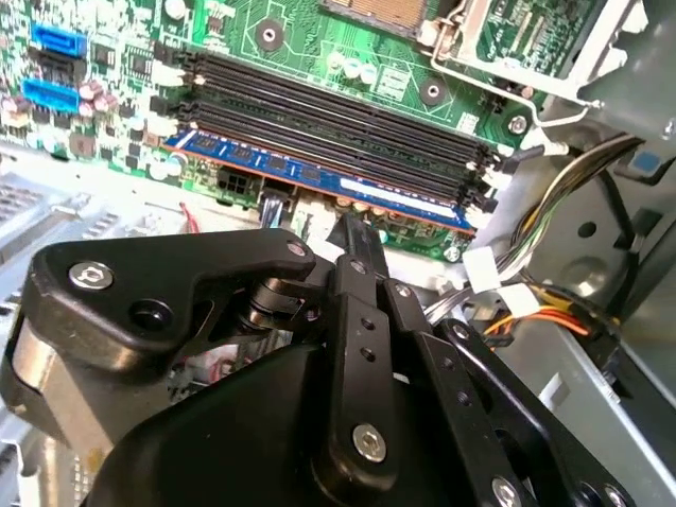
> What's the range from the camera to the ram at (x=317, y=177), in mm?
181 millimetres
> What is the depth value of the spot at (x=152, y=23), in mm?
174 millimetres
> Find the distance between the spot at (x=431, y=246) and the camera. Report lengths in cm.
22.9 centimetres
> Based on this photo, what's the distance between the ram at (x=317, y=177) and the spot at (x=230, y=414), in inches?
5.1 inches
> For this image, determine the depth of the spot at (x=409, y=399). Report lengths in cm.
8.7 centimetres
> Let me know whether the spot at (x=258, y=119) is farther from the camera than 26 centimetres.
no
